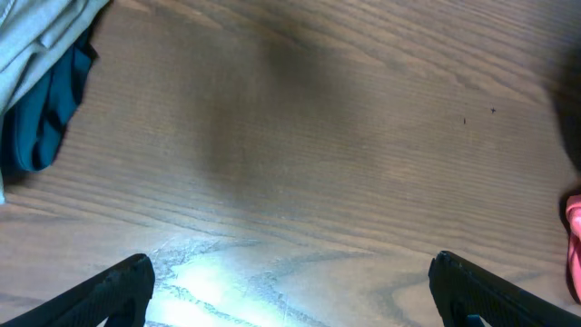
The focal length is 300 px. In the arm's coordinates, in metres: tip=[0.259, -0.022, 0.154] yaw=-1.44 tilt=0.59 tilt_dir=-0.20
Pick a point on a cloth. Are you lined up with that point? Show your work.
Cloth: pixel (37, 118)
Where the gripper would land: (252, 220)
Offset right in the image ≈ -0.154 m
Offset up in the image ≈ 0.075 m
Image right, in the arm's axes = (cos(yaw), sin(yaw)) = (cos(-1.44), sin(-1.44)) = (0.130, -0.991)
Image up, in the arm's axes = (-sin(yaw), cos(yaw)) = (0.991, 0.130)
Move = offset right × image right + offset up × image up = -0.154 × (0.130, -0.991) + 0.075 × (0.991, 0.130) = (0.054, 0.162) m
New position = tip + move = (0.259, -0.022) + (0.054, 0.162) = (0.313, 0.140) m
Length of the move = √(0.054² + 0.162²) = 0.171 m
Lined up (within 0.02 m)? 0.171 ≥ 0.02, so no
